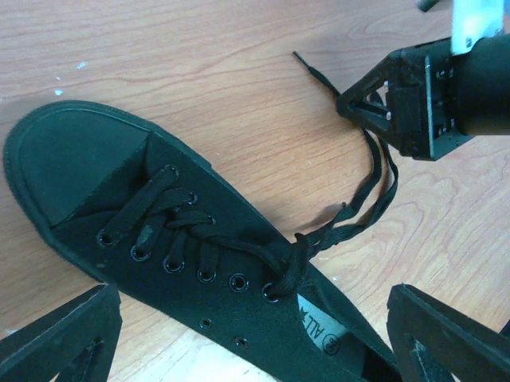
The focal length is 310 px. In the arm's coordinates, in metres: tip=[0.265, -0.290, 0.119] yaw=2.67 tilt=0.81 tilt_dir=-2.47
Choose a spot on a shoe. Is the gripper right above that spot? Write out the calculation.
Shoe: at (117, 195)
Spot straight below the gripper: (203, 296)
Gap right in the picture ≈ -0.044 m
Gap up in the picture ≈ 0.047 m
Picture right, in the arm's axes = (cos(yaw), sin(yaw)) = (cos(2.67), sin(2.67)) = (-0.891, 0.454)
Picture up, in the arm's axes = (-sin(yaw), cos(yaw)) = (-0.454, -0.891)
Move = gap right × picture right + gap up × picture up = -0.044 × (-0.891, 0.454) + 0.047 × (-0.454, -0.891) = (0.018, -0.062) m
New position = tip + move = (0.265, -0.290) + (0.018, -0.062) = (0.283, -0.352) m
Distance to move = √(0.018² + (-0.062)²) = 0.065 m
Lined up (within 0.02 m)? 0.065 ≥ 0.02, so no
